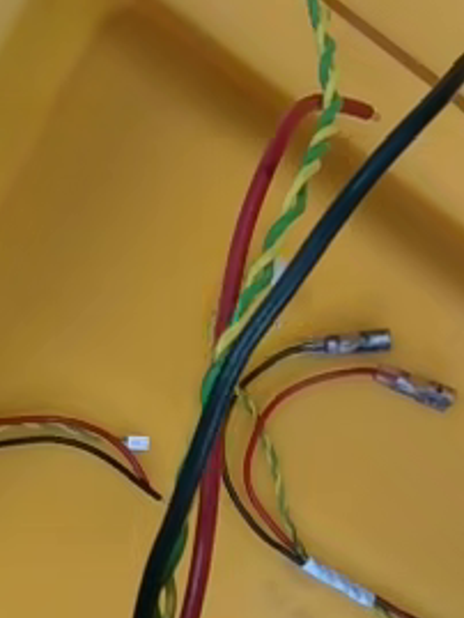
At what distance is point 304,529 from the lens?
25.6 centimetres

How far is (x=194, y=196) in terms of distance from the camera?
0.770ft

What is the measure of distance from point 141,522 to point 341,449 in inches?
2.39

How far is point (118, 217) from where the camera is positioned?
236 mm

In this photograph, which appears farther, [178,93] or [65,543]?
[65,543]

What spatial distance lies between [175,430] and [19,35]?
4.64 inches

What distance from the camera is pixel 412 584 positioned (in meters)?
0.26

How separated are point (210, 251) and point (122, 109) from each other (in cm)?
4.1

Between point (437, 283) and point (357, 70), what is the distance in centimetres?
8.7

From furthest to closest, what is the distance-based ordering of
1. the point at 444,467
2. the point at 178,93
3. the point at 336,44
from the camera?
the point at 444,467 → the point at 178,93 → the point at 336,44

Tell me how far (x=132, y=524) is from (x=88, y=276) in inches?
2.88

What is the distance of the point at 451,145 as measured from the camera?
6.64 inches

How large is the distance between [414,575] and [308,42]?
0.524 feet

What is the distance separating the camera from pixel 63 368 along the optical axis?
0.806 feet

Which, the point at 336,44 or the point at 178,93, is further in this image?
the point at 178,93

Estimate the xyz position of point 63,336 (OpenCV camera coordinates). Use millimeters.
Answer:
(-46, 8, 244)

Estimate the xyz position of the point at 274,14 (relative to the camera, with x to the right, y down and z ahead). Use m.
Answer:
(0.007, -0.049, 0.163)

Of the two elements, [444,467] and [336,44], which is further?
[444,467]

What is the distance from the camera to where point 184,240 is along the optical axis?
0.779 feet

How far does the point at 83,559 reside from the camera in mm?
260

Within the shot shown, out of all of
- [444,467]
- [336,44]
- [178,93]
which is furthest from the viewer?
[444,467]

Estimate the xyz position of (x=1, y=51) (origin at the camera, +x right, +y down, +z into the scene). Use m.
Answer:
(-0.042, -0.046, 0.166)

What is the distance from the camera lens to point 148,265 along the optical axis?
23.9 cm
